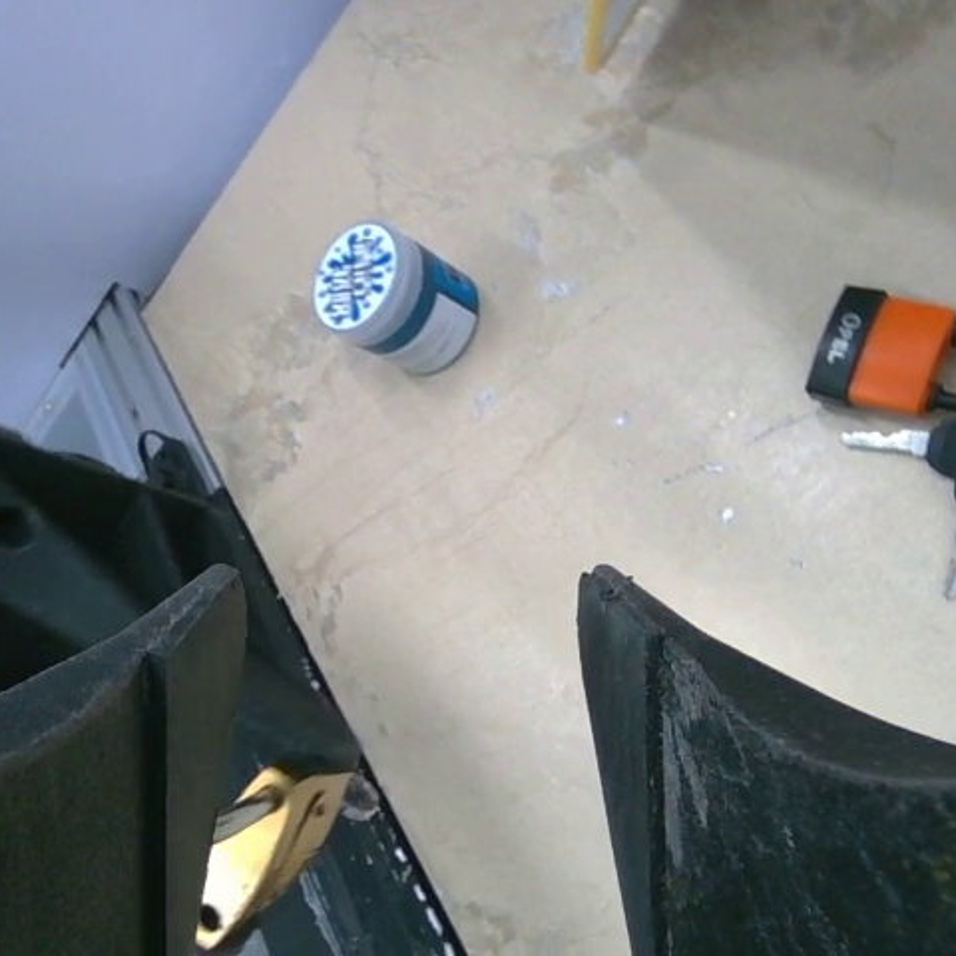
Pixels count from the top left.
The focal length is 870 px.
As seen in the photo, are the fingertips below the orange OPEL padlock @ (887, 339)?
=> yes
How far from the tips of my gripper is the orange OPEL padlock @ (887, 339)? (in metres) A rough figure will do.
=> 0.26
